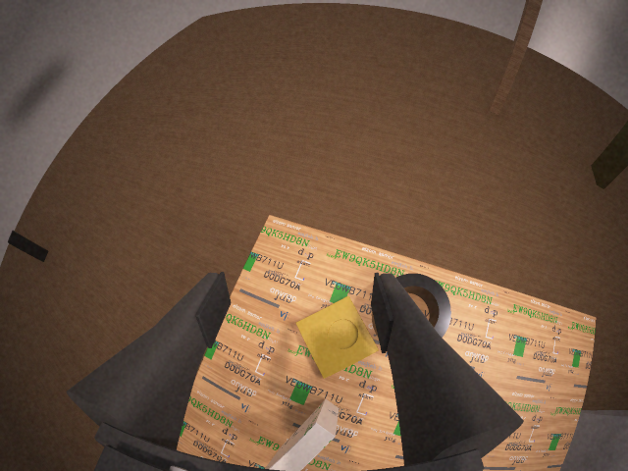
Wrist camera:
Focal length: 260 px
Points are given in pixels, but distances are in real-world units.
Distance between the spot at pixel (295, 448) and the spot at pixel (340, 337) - 189 mm
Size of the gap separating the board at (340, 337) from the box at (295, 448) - 34 mm
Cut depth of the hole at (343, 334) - 4 mm
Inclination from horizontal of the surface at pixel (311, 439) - 0 degrees
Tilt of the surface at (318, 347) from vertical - 90 degrees
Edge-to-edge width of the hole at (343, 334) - 46 mm
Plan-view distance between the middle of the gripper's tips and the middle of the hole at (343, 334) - 16 mm
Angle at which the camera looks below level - 64 degrees
